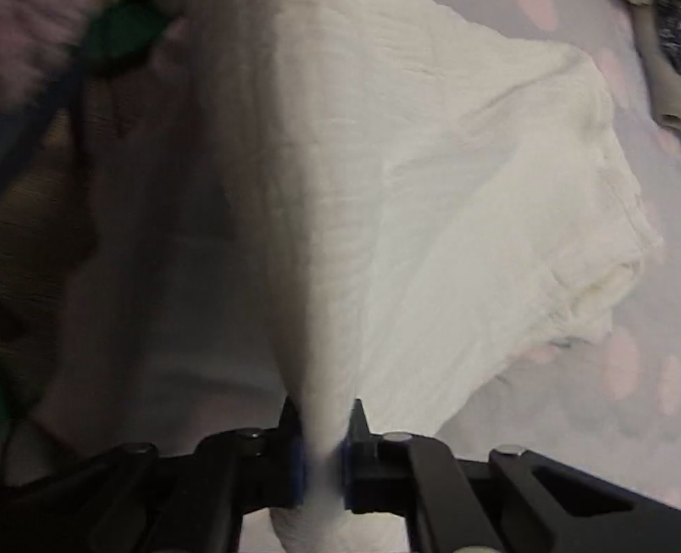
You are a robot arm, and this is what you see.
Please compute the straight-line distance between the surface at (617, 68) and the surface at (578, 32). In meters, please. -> The real-world distance between the surface at (617, 68) and the surface at (578, 32) is approximately 0.087 meters.
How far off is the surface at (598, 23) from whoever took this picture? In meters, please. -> The image puts the surface at (598, 23) at a depth of 0.578 meters.
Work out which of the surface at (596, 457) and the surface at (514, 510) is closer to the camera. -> Out of the surface at (596, 457) and the surface at (514, 510), closest to the camera is the surface at (514, 510).
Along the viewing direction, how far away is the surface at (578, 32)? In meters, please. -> The surface at (578, 32) has a depth from the camera of 0.542 meters.
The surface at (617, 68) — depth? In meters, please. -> The distance between the lens and the surface at (617, 68) is 0.582 meters.
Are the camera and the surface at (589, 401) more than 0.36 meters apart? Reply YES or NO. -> YES
